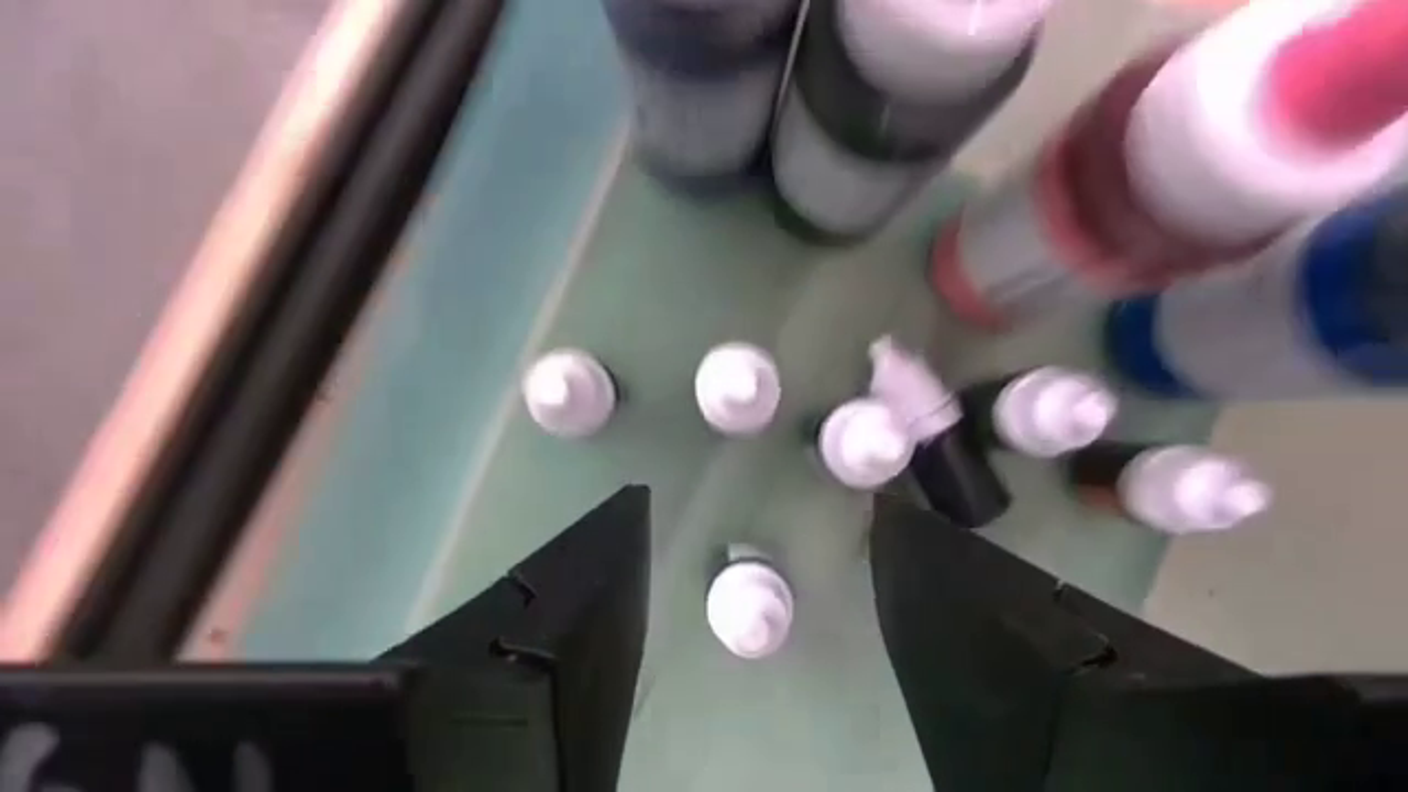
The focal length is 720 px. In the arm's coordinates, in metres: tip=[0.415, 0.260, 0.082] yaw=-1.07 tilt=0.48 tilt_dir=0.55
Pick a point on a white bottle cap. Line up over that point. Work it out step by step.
White bottle cap: at (735, 377)
Where the gripper would land: (758, 515)
Gap right in the image ≈ -0.006 m
Gap up in the image ≈ 0.027 m
Image right, in the arm's axes = (cos(yaw), sin(yaw)) = (cos(-1.07), sin(-1.07)) = (0.480, -0.877)
Image up, in the arm's axes = (-sin(yaw), cos(yaw)) = (0.877, 0.480)
Move = gap right × image right + gap up × image up = -0.006 × (0.480, -0.877) + 0.027 × (0.877, 0.480) = (0.021, 0.018) m
Target = tip + move = (0.415, 0.260) + (0.021, 0.018) = (0.436, 0.278) m
Length of the move = √(0.021² + 0.018²) = 0.028 m
Lined up before moving (within 0.02 m)? 0.028 ≥ 0.02, so no
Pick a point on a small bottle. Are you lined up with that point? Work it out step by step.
Small bottle: at (1180, 487)
Where the gripper would land: (758, 515)
Gap right in the image ≈ 0.084 m
Gap up in the image ≈ 0.005 m
Image right, in the arm's axes = (cos(yaw), sin(yaw)) = (cos(-1.07), sin(-1.07)) = (0.480, -0.877)
Image up, in the arm's axes = (-sin(yaw), cos(yaw)) = (0.877, 0.480)
Move = gap right × image right + gap up × image up = 0.084 × (0.480, -0.877) + 0.005 × (0.877, 0.480) = (0.045, -0.071) m
Target = tip + move = (0.415, 0.260) + (0.045, -0.071) = (0.460, 0.189) m
Length of the move = √(0.045² + (-0.071)²) = 0.084 m
Lined up (within 0.02 m)? 0.084 ≥ 0.02, so no
